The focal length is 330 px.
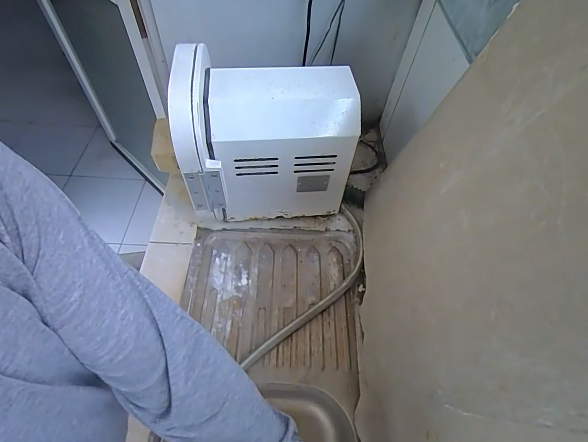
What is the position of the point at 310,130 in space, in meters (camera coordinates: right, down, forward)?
(0.032, -0.170, 0.615)

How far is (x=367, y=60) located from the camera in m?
0.915

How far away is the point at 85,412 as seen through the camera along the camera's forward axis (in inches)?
12.76

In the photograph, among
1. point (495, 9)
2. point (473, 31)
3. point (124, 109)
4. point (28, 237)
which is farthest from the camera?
point (124, 109)

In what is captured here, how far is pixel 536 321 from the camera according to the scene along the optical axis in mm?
295

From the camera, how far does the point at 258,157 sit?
643mm

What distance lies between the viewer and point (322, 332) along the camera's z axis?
68.6cm

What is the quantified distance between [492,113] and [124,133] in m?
1.773

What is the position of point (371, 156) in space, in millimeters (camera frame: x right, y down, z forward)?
(229, -190, 970)

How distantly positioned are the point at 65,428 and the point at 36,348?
113 millimetres

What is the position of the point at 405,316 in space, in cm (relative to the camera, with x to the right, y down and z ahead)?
(17.5, 14.9, 51.2)

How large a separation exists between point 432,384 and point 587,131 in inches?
12.76

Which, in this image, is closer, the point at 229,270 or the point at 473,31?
the point at 473,31

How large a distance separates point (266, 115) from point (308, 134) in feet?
0.284

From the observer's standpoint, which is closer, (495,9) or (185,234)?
(495,9)

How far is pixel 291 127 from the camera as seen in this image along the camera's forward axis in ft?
1.984

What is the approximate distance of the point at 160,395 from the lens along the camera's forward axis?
0.350 meters

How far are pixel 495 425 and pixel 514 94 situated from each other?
0.361m

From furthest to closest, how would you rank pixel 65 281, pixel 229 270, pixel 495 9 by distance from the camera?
pixel 229 270, pixel 495 9, pixel 65 281

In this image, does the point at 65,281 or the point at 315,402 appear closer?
the point at 65,281

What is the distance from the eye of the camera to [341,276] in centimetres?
75.9

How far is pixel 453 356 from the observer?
0.391 m

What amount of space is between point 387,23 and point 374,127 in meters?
0.290
